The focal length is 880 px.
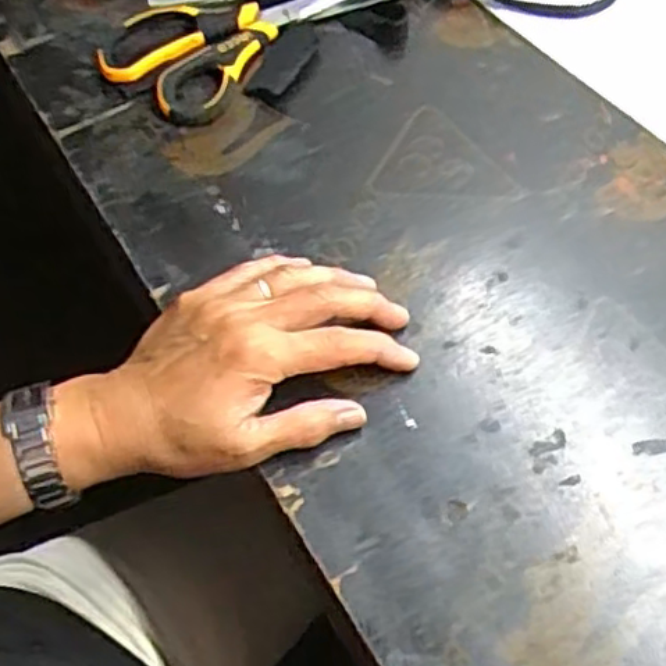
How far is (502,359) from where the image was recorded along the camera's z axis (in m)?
0.460

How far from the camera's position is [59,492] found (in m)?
0.434

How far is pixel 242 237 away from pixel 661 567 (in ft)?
0.919

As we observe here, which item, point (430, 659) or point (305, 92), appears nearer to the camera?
point (430, 659)

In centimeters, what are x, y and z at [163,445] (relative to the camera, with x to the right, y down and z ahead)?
(-8.0, 5.3, 42.5)

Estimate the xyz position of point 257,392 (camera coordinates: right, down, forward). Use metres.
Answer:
(-0.036, 0.028, 0.426)

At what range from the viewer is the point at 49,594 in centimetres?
54.9

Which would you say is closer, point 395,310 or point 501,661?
point 501,661

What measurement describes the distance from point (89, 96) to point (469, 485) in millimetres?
351

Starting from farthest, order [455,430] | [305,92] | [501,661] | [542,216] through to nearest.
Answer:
[305,92], [542,216], [455,430], [501,661]

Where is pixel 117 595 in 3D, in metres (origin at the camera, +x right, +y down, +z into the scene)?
(-0.130, 0.159, 0.551)

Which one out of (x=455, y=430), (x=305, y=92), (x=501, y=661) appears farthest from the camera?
(x=305, y=92)

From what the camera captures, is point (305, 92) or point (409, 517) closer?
point (409, 517)

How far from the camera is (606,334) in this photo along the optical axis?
0.464m

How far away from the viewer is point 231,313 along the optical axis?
0.443m

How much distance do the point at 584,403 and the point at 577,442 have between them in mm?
22

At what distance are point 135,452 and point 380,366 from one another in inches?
5.01

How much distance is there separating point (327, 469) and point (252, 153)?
210 millimetres

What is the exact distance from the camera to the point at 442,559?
0.415 metres

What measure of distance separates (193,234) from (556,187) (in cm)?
21.4

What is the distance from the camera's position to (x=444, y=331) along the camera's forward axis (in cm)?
47.1

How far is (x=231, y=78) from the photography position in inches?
22.22

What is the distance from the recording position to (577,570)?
40.8 centimetres
